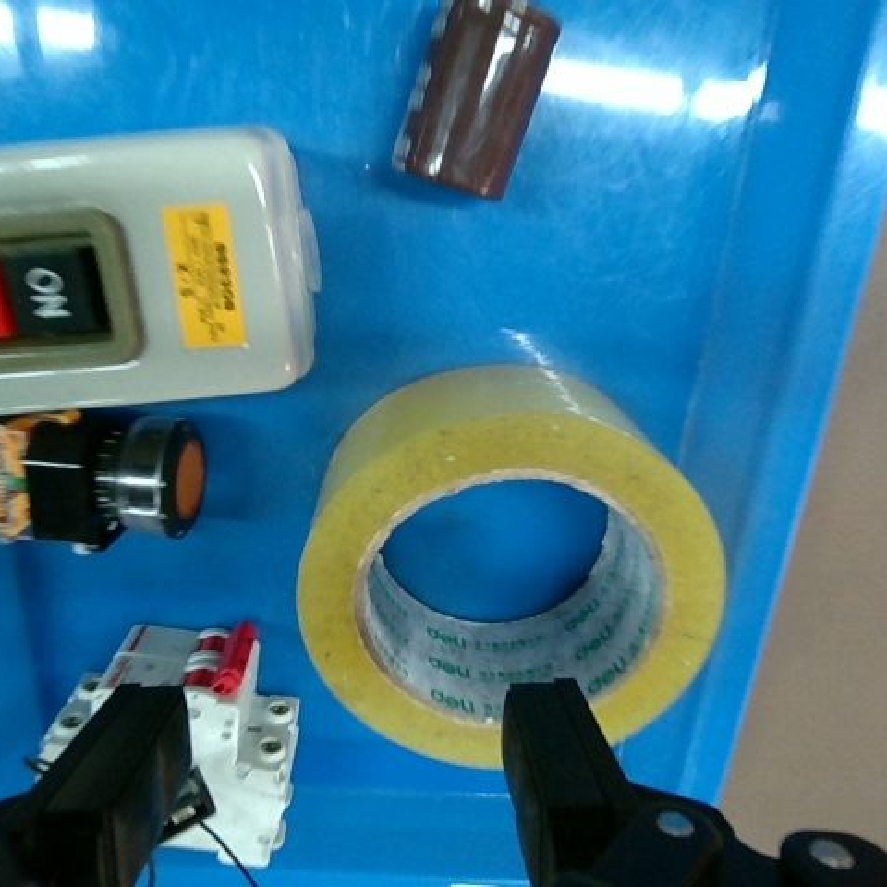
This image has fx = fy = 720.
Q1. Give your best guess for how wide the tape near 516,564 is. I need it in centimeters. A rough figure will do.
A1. It's about 12 centimeters across.

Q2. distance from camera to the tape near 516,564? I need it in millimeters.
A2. 240 millimeters.

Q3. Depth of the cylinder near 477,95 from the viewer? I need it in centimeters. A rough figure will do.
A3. The cylinder near 477,95 sits about 17 centimeters away.

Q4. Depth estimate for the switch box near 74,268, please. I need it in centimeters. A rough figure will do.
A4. Estimated at 15 centimeters.

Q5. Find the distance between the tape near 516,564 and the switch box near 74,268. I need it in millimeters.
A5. Somewhere around 160 millimeters.

